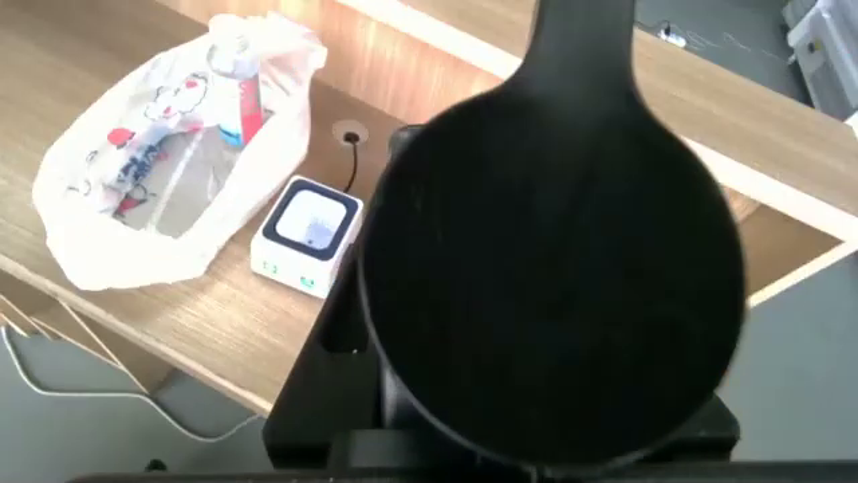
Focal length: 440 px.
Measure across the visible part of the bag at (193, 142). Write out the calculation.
Physical span ≈ 37.2 cm
Endpoints: (64, 272), (306, 30)
Span in the image = √((306 − 64)² + (272 − 30)²) = 342 px
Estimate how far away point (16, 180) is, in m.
0.519
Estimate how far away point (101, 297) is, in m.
0.463
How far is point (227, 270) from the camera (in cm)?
51.0
